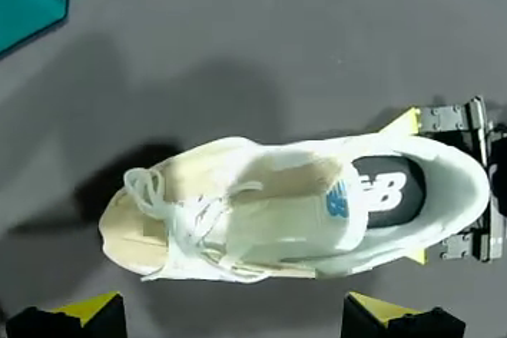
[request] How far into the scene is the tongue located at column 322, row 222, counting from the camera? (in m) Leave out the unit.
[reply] 0.178
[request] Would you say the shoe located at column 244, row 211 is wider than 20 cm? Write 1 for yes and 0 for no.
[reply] 0
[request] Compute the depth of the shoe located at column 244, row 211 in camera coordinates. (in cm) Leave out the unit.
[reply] 19.2
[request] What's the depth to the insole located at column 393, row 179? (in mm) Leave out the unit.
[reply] 219
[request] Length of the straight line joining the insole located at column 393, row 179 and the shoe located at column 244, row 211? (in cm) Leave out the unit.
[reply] 12.2
